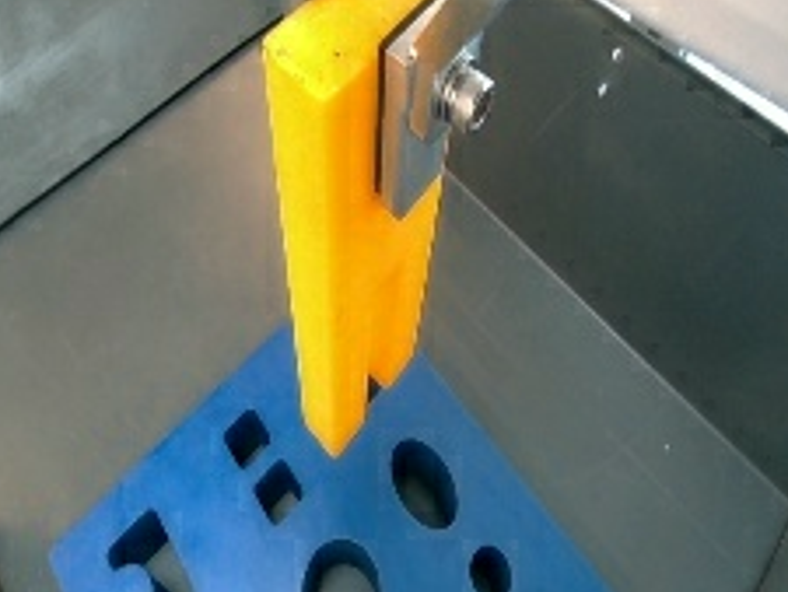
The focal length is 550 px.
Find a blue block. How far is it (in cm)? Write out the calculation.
Location: (439, 586)
Edges: (82, 518), (551, 518)
Apparent size = 551 - 82 = 469 px
Physical size ≈ 27.2 cm
Depth = focal length × physical size / apparent size = 550 × 27.2 / 469 = 31.9 cm
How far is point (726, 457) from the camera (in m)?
0.37
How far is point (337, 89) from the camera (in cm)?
11.3
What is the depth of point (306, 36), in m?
0.12
